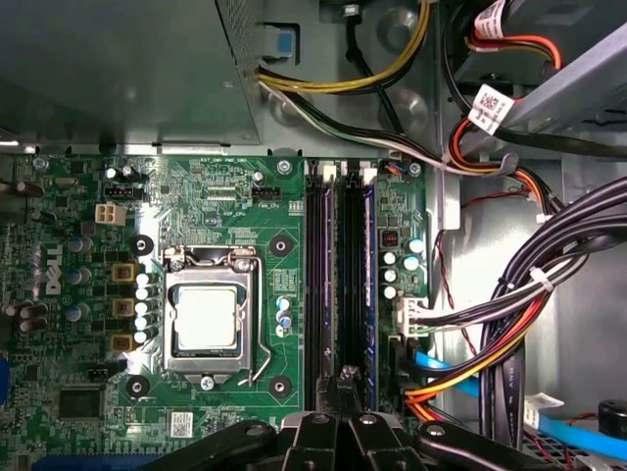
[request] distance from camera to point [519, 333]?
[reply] 0.158 metres
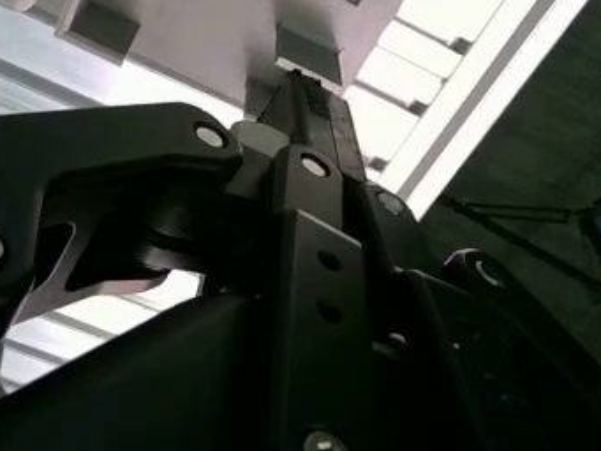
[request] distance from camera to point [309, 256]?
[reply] 0.095 metres
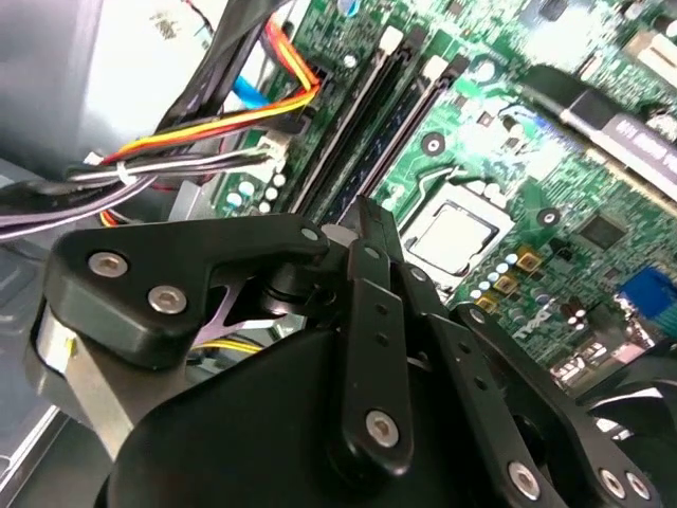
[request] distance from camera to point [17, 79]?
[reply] 0.216 metres
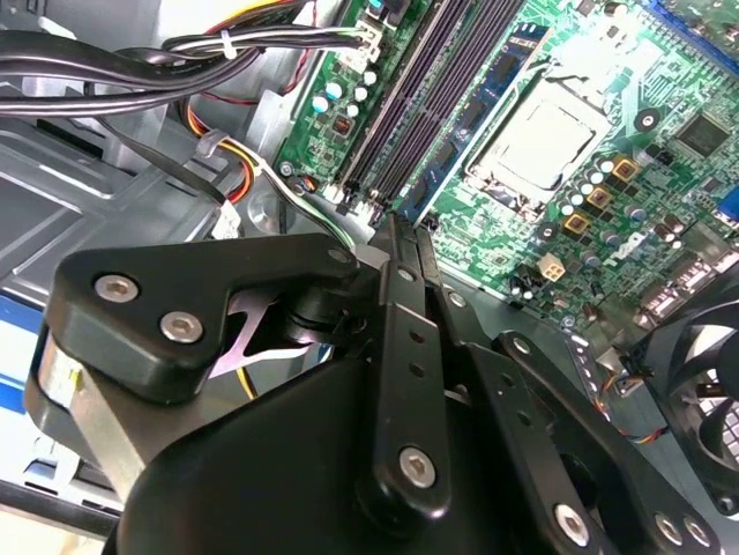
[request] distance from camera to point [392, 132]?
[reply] 0.236 metres
